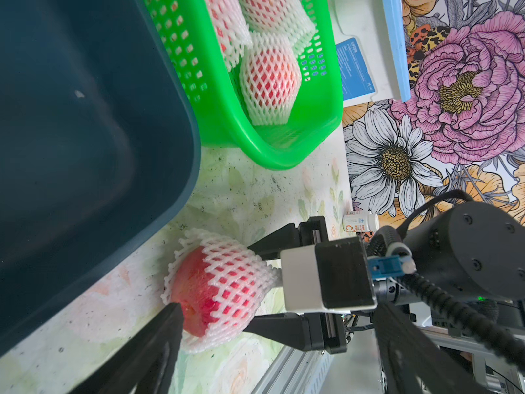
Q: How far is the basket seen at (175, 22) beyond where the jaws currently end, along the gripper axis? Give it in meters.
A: Around 0.089 m.
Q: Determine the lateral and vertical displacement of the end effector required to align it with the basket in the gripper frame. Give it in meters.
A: Left 0.060 m, up 0.111 m.
